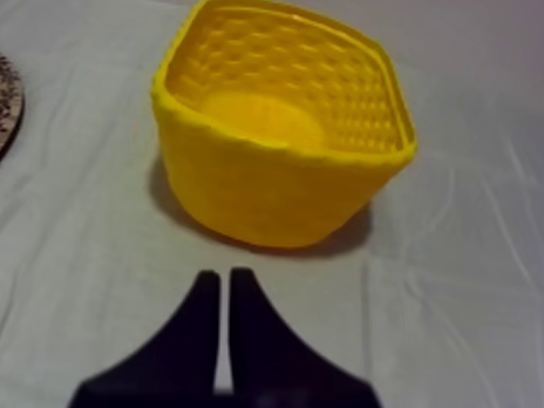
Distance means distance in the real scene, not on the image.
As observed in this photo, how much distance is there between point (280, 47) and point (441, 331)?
29.5 centimetres

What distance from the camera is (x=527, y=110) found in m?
0.65

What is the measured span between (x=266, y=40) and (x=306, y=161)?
21.3 centimetres

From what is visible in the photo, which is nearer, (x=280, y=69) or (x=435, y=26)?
(x=280, y=69)

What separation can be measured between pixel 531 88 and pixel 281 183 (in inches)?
22.74

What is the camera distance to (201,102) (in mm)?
422

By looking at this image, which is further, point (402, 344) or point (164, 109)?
point (402, 344)

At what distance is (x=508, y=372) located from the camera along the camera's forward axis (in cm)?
31.4

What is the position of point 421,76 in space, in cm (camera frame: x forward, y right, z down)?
(61.2, 21.6, -18.1)

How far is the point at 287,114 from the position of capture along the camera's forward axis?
455mm

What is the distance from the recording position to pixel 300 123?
1.479 feet

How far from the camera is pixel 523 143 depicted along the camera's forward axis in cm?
57.4

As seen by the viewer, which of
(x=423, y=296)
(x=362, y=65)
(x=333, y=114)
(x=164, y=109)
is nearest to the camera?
(x=164, y=109)

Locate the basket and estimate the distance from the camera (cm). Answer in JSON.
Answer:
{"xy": [277, 144], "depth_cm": 25.0}

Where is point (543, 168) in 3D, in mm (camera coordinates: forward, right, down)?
(544, 373, -48)

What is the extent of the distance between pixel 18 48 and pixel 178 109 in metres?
0.32

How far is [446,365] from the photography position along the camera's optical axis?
12.05 inches

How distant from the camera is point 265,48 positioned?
425mm
